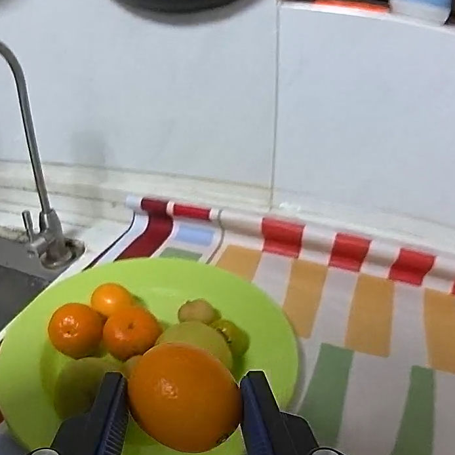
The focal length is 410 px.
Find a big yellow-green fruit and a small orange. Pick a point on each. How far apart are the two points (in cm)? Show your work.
Big yellow-green fruit: pixel (183, 330), depth ≈ 25.4 cm
Small orange: pixel (183, 395), depth ≈ 10.6 cm
Gap in the image plane ≈ 0.3 cm
Depth gap = 25.4 − 10.6 = 14.8 cm
Straight-line distance = √(gap in the image plane² + depth gap²) = √(0.3² + 14.8²) = 14.8 cm
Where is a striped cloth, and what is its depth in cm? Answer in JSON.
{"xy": [441, 398], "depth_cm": 24.9}
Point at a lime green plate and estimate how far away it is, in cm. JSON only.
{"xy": [30, 366], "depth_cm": 27.8}
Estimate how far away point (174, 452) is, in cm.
22.1
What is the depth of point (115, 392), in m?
0.11
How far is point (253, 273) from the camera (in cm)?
38.6
